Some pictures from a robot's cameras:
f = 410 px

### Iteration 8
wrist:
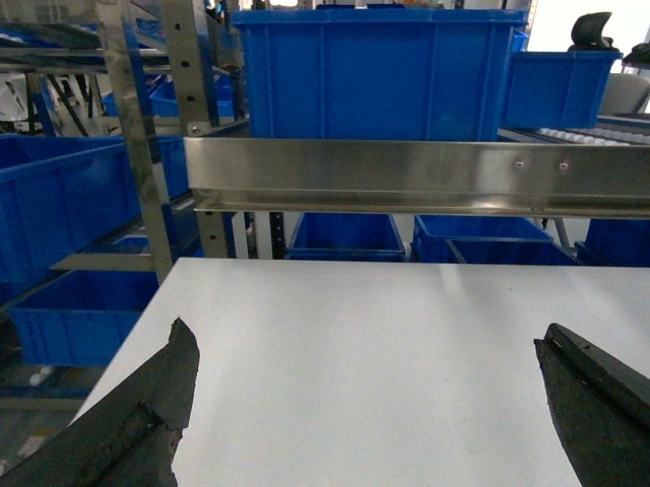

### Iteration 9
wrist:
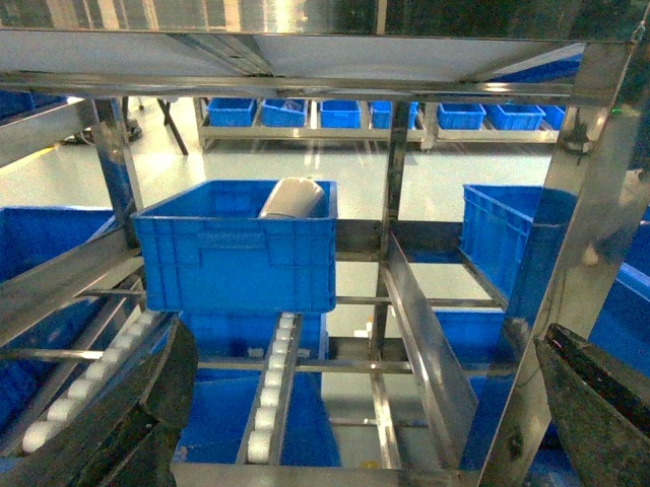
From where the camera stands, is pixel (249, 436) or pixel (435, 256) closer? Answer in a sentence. Pretty sure it's pixel (249, 436).
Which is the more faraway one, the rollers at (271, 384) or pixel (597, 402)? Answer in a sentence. I'd go with the rollers at (271, 384).
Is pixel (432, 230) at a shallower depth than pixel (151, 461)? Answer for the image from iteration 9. no
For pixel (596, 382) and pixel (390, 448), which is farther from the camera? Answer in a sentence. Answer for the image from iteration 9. Pixel (390, 448) lies farther out.
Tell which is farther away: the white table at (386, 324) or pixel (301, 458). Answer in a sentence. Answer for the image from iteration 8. The white table at (386, 324) is farther.
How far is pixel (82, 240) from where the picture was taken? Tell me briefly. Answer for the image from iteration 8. Depth: 77.4 centimetres.
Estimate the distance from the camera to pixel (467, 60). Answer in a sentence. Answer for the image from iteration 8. It's about 49.8 centimetres away.
